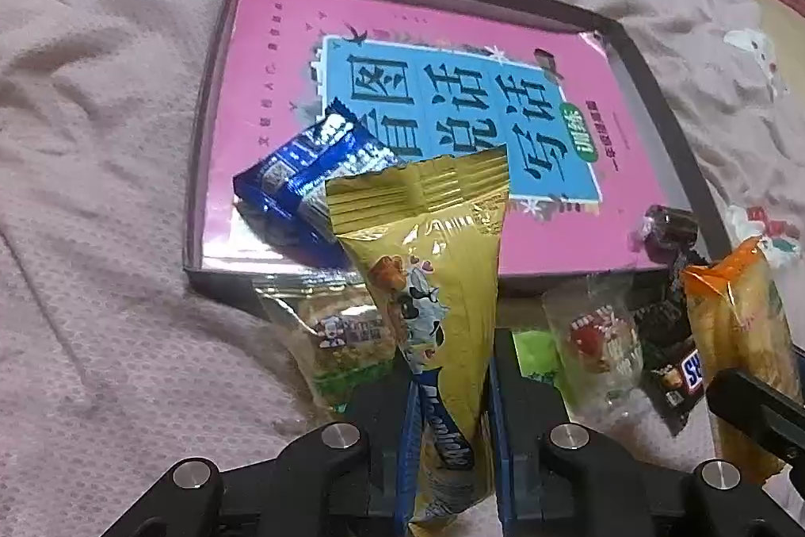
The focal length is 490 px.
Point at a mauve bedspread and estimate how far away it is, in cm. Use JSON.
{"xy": [67, 24], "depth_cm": 19.4}
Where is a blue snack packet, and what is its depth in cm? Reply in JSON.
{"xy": [279, 192], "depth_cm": 19.3}
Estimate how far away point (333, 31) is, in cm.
28.4
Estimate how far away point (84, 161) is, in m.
0.18
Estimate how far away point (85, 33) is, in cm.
19.8
